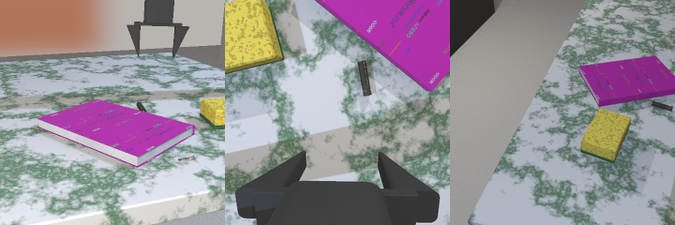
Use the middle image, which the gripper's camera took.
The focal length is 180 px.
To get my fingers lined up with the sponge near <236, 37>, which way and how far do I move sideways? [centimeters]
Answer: left: 11.9 centimetres
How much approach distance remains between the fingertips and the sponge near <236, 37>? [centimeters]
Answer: 5.6 centimetres
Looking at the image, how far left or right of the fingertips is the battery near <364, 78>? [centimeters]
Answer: right: 2.4 centimetres
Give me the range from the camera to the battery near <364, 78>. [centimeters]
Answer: 22.8 centimetres
